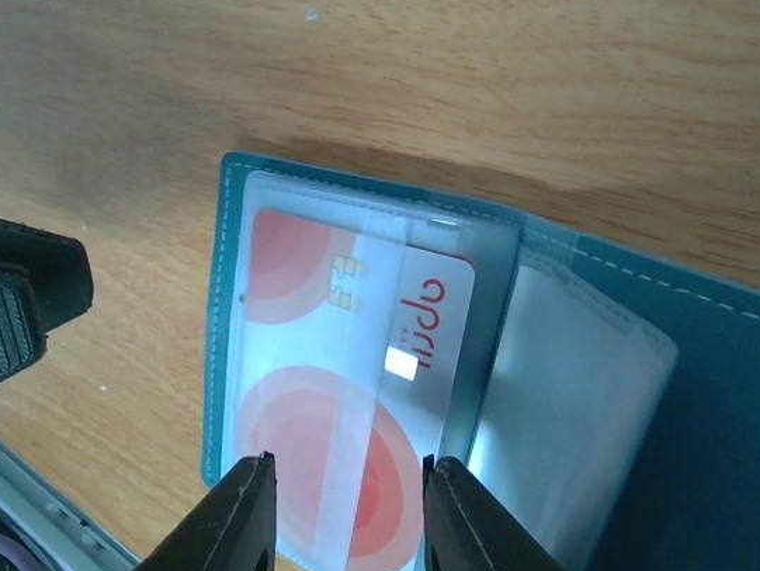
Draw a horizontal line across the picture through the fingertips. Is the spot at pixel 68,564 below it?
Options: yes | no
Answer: yes
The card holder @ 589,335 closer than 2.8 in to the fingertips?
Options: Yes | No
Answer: Yes
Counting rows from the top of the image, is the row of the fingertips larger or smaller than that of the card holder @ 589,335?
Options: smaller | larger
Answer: larger
